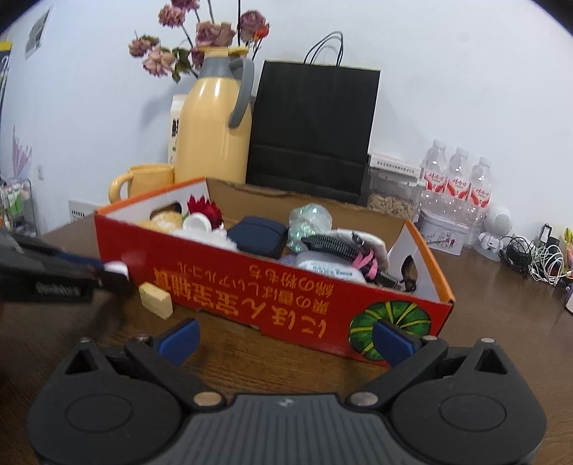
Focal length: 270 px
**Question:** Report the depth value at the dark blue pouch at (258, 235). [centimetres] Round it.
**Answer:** Roughly 30 centimetres

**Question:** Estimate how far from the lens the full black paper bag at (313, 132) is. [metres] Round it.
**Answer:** Roughly 0.49 metres

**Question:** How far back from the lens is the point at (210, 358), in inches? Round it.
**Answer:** Roughly 7 inches

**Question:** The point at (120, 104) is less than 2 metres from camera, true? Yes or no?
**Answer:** Yes

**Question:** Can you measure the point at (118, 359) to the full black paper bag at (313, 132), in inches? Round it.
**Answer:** Roughly 20 inches

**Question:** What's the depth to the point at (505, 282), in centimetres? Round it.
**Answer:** Roughly 39 centimetres

